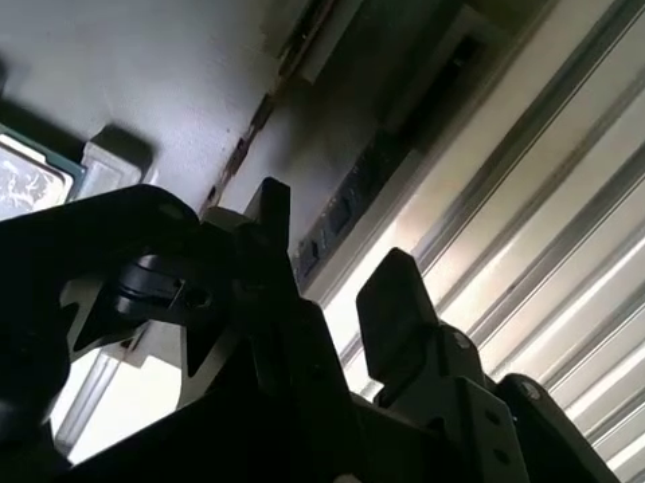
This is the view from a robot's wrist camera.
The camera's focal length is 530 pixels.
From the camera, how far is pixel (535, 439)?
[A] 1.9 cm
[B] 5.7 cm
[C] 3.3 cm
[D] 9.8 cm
D
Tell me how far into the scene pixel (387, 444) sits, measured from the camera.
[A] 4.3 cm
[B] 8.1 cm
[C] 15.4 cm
B
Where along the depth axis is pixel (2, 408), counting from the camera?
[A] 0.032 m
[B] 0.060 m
B
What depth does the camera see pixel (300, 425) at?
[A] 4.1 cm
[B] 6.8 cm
B
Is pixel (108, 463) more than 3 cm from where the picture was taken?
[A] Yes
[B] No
A
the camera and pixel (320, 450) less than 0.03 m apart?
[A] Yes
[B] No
B
